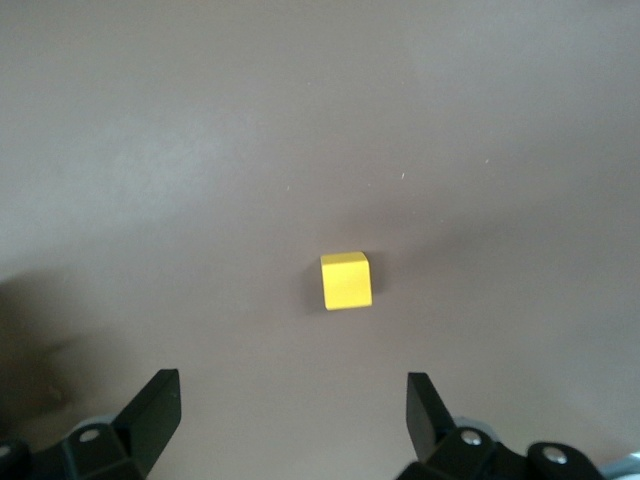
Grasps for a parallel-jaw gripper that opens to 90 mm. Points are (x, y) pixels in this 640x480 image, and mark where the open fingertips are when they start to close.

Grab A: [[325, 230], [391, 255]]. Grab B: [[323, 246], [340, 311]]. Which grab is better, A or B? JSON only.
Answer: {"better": "B", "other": "slips"}

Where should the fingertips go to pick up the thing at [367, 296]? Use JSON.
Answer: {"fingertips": [[313, 280], [375, 273]]}

